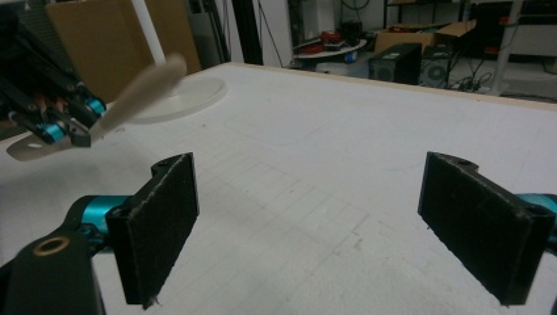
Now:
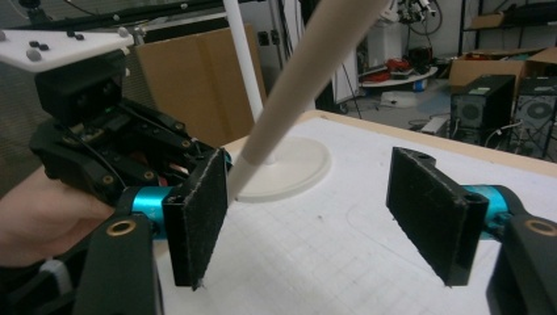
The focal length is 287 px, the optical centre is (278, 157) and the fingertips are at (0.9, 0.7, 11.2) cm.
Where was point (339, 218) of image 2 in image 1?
[219, 124]
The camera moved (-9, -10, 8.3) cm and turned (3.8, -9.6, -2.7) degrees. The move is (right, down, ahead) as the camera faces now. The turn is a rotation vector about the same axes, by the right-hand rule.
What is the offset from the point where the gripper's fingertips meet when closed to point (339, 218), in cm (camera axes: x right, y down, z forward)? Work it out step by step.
Match in image 1: (219, 124)
Lens distortion: small
With the camera's turn undone = (219, 124) rotated by (-3.8, 9.6, 2.7) degrees = (269, 142)
Disparity in y = 142 - 218 = -76 px
Pixels from centre = 142 - 157 = -15 px
Depth = (focal length · move down - pixels from centre · move ahead) / disparity = (287 · (-10) - (-15) · 8.3) / (-76) = (-2870 - (-124.5)) / (-76) = -2745.5 / (-76) = 36.1 cm
Right of the camera = (x - centre x) · depth / focal length = (339 - 278) · 36.1 / 287 = 7.7 cm
Down from the camera = (y - centre y) · depth / focal length = (218 - 157) · 36.1 / 287 = 7.7 cm
Offset = (right, down, depth) - fingertips = (7.7, 7.7, 36.1) - (0.9, 0.7, 11.2) = (6.8, 7.0, 24.9) cm
Between the fingers? no
